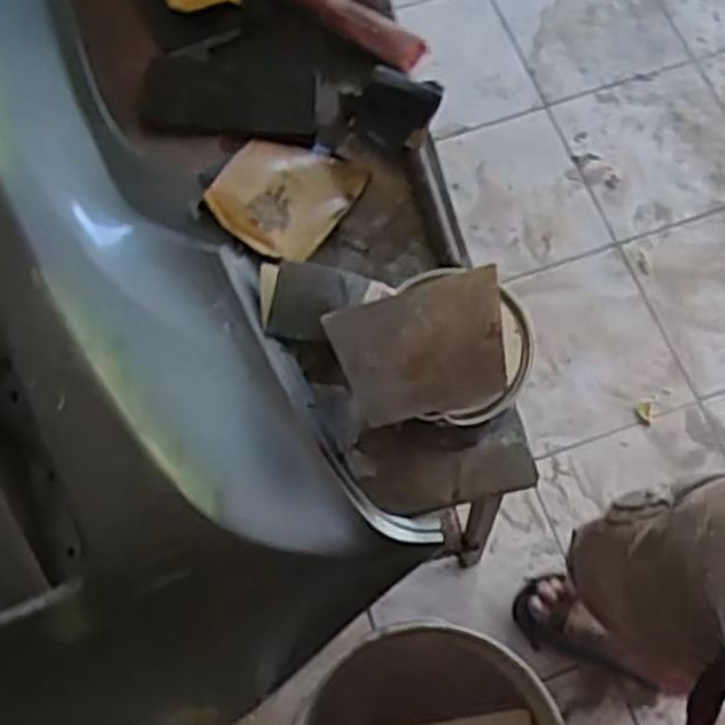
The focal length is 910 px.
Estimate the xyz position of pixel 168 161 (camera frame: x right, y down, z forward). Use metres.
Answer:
(-0.182, -0.189, 0.863)

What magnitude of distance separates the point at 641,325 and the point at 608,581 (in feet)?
2.317

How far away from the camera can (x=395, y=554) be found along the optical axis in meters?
0.762

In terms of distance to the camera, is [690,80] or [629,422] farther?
[690,80]

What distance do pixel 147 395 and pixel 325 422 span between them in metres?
0.149

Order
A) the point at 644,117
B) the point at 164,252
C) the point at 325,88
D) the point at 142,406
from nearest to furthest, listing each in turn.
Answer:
the point at 142,406 → the point at 164,252 → the point at 325,88 → the point at 644,117

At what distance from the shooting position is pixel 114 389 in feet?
2.274

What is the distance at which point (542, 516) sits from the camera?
1.335 m

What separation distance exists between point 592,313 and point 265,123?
2.395 ft

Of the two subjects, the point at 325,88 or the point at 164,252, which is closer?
the point at 164,252

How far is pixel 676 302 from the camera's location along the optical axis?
4.758 ft

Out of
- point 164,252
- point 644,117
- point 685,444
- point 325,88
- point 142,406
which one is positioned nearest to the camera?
point 142,406

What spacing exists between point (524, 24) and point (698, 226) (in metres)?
0.509

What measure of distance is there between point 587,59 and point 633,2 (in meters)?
0.161

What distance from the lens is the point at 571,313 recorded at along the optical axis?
4.721ft

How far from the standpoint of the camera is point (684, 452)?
1.359 metres

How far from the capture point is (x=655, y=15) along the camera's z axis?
1657 mm

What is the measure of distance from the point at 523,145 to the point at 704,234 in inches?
13.35

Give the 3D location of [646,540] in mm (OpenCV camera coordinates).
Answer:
(234, 147, 743)

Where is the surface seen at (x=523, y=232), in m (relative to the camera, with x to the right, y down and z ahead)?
(0.264, -0.213, 1.486)

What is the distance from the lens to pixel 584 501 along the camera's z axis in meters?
1.344

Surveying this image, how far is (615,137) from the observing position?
156.7 cm

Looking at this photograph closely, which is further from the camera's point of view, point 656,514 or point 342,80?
point 342,80
